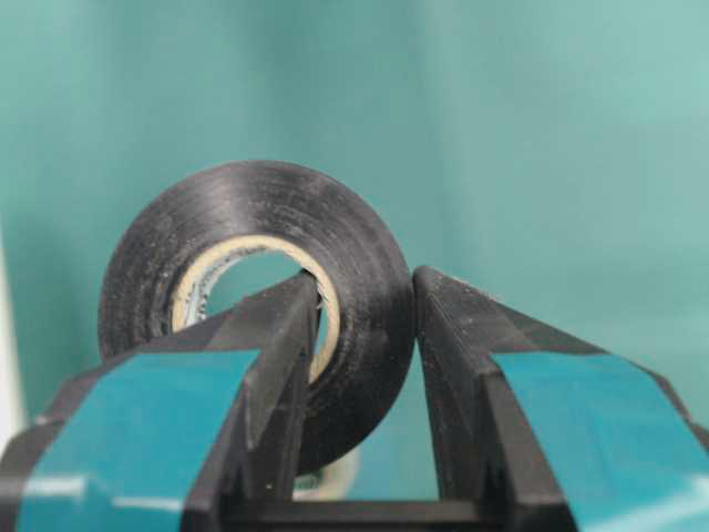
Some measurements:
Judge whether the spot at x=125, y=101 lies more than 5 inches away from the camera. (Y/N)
Y.

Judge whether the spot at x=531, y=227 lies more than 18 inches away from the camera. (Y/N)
N.

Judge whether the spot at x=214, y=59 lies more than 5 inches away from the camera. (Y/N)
Y.

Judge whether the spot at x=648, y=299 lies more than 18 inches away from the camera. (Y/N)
N.

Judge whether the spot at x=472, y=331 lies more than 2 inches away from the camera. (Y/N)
Y.

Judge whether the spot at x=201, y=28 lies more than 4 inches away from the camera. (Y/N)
Y.

